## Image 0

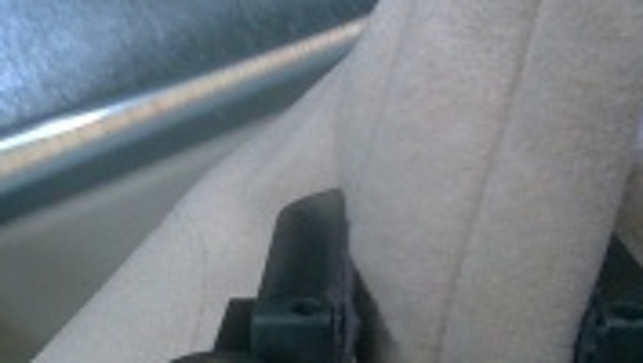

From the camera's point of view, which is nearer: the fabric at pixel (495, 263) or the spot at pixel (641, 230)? the fabric at pixel (495, 263)
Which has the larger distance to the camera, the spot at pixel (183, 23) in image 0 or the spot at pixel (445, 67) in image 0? the spot at pixel (183, 23) in image 0
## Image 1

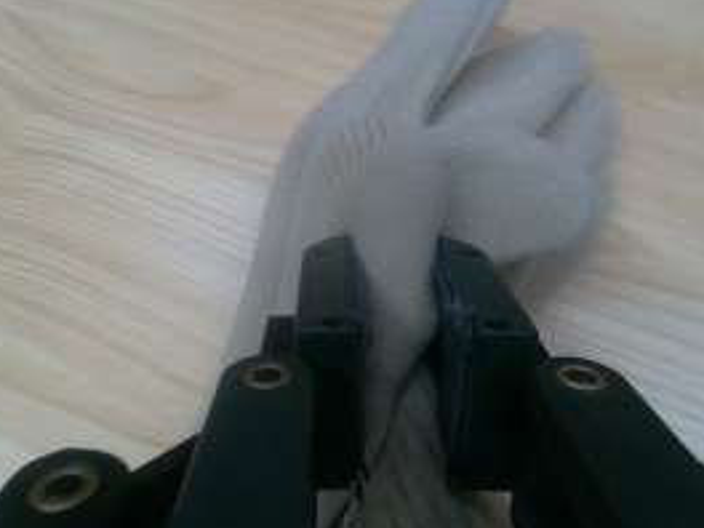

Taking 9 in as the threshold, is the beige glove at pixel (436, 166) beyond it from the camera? no
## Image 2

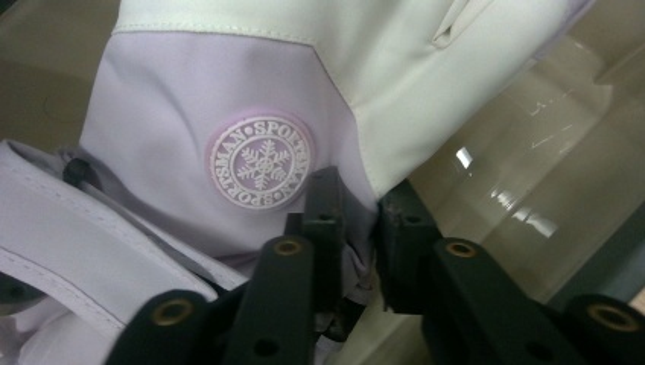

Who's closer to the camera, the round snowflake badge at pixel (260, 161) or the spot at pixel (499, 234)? the round snowflake badge at pixel (260, 161)
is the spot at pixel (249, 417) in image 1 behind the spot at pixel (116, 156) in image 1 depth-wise no
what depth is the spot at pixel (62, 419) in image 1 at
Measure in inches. 5.3 in
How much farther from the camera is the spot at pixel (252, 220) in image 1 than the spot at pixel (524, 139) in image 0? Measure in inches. 3.2 in
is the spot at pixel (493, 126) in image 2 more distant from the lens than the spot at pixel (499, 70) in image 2 yes
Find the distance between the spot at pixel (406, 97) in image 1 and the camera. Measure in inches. 4.6 in
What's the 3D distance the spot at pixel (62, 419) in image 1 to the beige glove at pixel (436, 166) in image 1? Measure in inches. 4.2 in
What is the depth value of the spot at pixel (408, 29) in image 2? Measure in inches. 3.1 in
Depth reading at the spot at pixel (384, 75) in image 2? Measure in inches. 3.2 in
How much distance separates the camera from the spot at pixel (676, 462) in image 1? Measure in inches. 2.3 in
